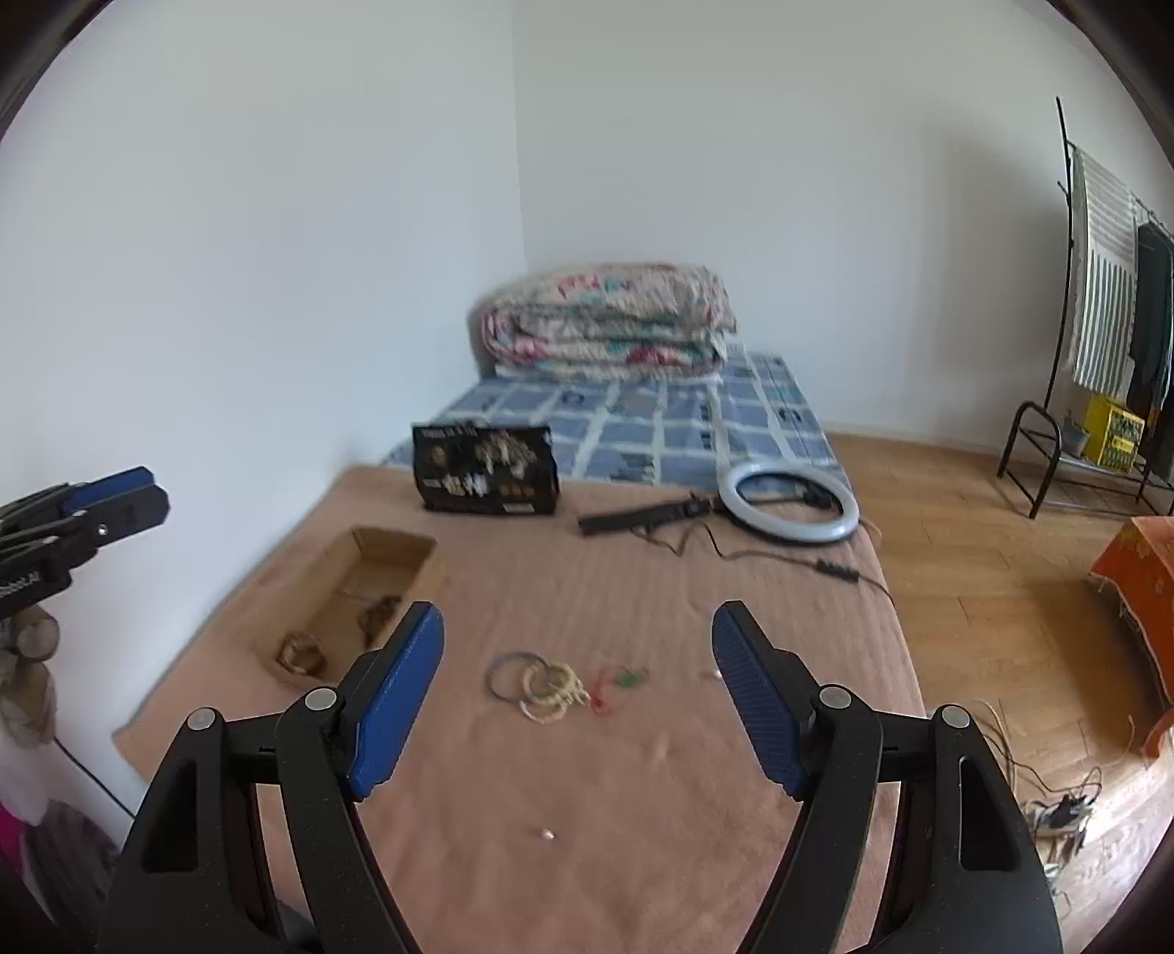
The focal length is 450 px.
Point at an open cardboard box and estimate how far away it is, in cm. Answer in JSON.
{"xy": [367, 588], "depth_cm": 57.2}
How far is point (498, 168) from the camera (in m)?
1.268
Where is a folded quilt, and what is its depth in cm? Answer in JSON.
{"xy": [610, 320], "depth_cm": 120.4}
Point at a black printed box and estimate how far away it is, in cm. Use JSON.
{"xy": [485, 478], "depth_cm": 69.5}
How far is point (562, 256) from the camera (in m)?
1.559
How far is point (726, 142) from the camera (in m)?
1.192
